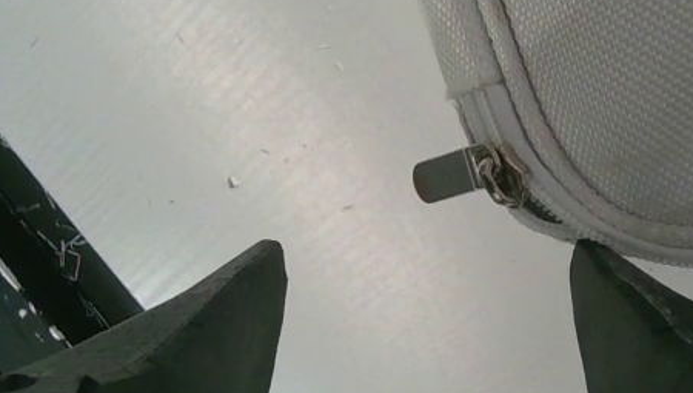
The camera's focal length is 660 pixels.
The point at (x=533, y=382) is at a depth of 0.237 meters.
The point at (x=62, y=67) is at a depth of 0.270 meters.
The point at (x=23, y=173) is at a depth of 0.306 meters.
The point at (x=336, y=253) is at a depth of 0.251 meters.
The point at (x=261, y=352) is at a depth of 0.131 meters.
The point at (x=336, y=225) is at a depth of 0.248 meters.
